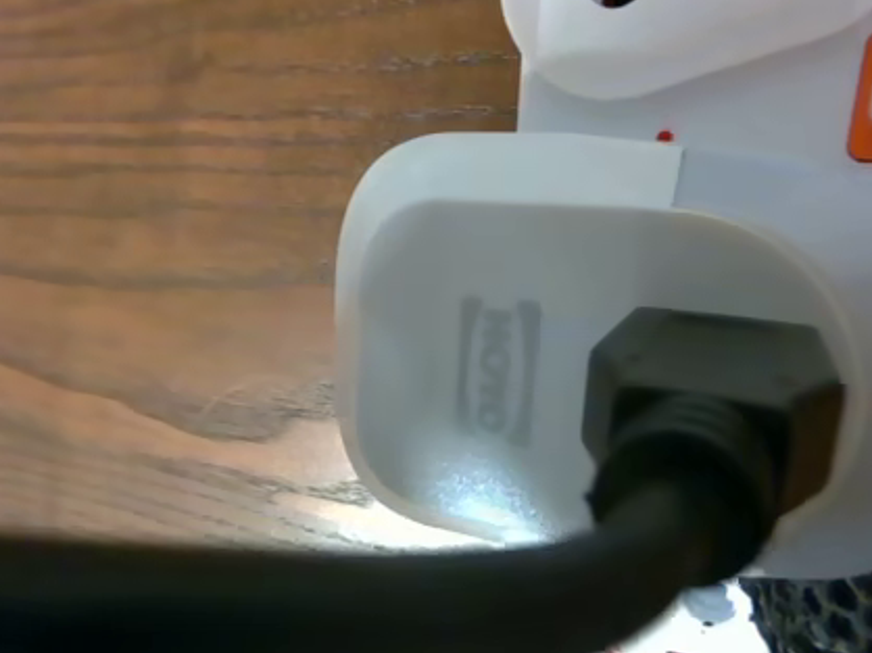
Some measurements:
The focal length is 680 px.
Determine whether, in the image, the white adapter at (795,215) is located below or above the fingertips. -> above
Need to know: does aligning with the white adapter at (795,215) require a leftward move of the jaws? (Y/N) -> N
